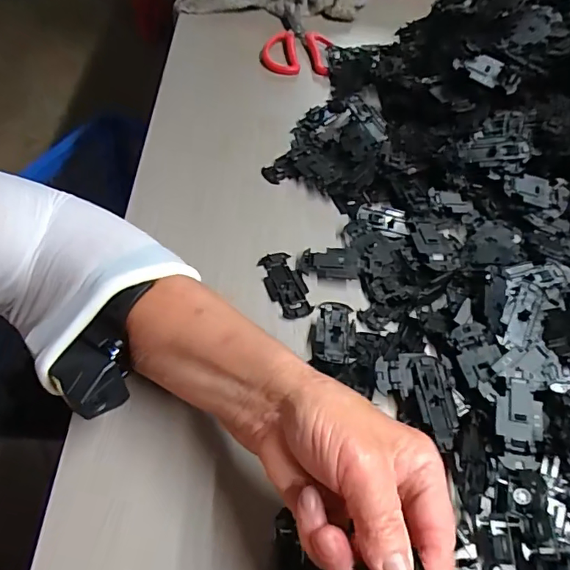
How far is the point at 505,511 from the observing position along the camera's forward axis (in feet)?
0.973

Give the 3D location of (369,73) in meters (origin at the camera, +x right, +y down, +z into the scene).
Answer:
(0.097, -0.241, 0.561)

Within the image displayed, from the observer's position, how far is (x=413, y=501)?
0.235m

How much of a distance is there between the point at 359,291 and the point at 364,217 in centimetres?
8.1

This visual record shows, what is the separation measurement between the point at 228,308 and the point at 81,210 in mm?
137

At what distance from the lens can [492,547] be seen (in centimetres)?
28.7

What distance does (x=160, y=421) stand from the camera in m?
0.306

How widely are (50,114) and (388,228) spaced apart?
184.6 cm

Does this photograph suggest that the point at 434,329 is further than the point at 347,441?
Yes

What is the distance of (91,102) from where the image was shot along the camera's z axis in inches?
71.40

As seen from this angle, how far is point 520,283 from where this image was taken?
38.8 centimetres

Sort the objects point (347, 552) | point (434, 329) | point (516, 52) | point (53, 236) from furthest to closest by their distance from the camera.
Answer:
point (516, 52), point (434, 329), point (53, 236), point (347, 552)

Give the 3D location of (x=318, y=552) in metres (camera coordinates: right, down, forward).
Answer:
(0.015, 0.123, 0.226)

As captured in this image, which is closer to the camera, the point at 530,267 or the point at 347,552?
the point at 347,552

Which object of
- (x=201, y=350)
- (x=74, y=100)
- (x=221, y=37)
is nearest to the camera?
(x=201, y=350)

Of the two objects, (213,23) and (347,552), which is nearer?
(347,552)

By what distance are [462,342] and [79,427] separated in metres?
0.264

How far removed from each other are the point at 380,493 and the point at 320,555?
0.041m

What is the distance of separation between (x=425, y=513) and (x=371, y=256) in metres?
0.217

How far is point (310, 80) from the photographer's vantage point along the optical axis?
579 millimetres

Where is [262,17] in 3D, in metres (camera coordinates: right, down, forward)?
(-0.029, -0.349, 0.644)

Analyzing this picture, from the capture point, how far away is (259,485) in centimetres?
29.9

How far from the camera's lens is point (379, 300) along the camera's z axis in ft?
1.297
